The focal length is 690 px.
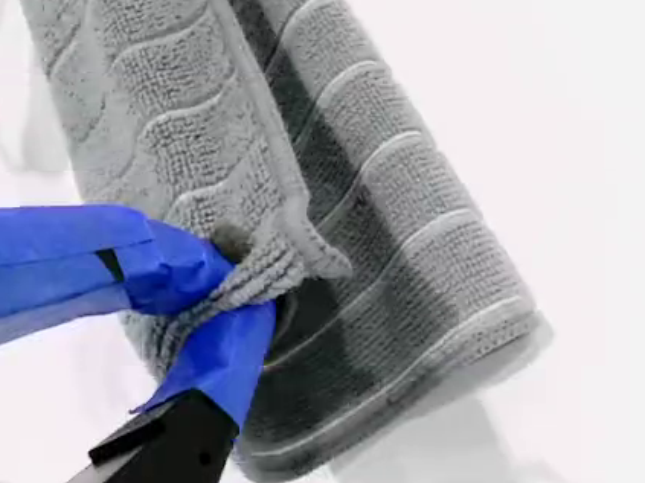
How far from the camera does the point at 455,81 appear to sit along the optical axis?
0.601ft

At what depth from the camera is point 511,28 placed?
17.5cm

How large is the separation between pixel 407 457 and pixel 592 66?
11.2 cm

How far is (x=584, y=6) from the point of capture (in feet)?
0.541

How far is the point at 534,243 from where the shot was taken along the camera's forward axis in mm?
171

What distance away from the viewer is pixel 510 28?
175mm

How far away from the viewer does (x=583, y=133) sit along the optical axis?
16.6 centimetres

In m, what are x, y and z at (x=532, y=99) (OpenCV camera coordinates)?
(0.053, -0.036, 0.172)

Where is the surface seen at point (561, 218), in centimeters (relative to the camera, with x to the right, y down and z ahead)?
(5.8, -0.6, 16.8)

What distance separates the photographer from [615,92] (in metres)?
0.161

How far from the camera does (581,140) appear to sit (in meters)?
0.166

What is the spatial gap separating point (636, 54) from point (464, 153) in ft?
0.153

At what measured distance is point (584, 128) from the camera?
16.5cm

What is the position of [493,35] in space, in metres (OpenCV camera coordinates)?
(0.044, -0.053, 0.177)
